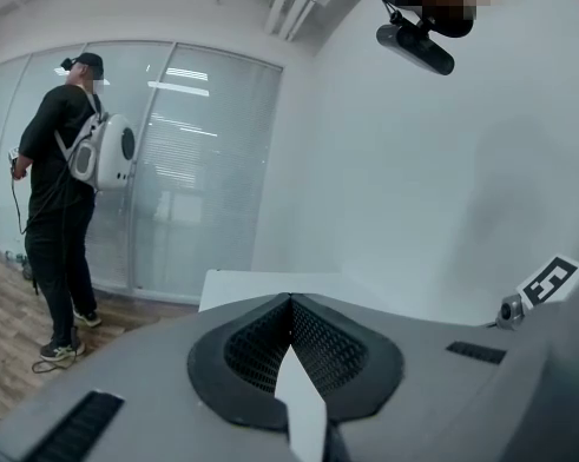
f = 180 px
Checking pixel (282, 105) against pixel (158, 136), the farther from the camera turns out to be pixel (282, 105).
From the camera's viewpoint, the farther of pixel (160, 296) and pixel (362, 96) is pixel (160, 296).
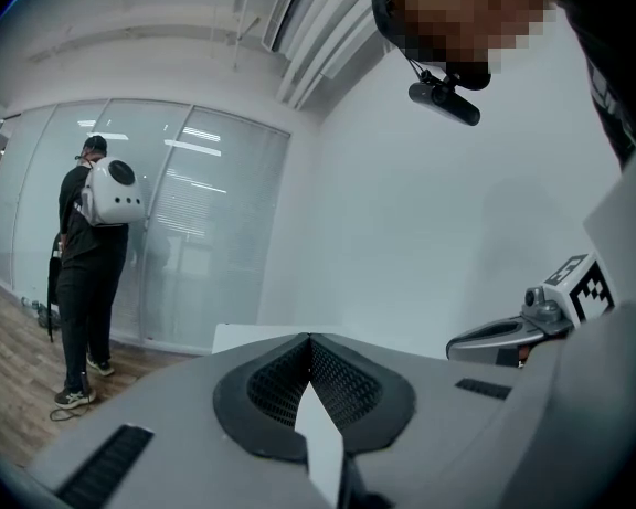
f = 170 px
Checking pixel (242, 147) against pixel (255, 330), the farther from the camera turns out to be pixel (242, 147).
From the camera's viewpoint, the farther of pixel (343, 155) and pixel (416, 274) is pixel (343, 155).
